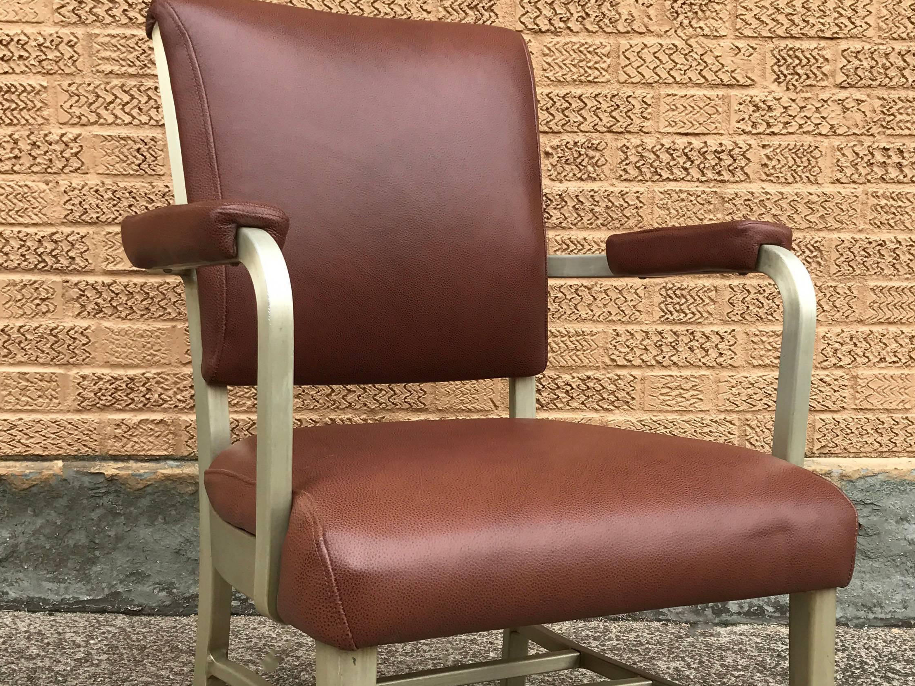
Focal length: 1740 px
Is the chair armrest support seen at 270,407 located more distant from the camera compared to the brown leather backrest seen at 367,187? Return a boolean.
false
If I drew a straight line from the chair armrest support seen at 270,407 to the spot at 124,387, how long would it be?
3.8 ft
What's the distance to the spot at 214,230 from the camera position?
5.1 ft
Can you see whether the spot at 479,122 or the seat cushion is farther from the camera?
the spot at 479,122
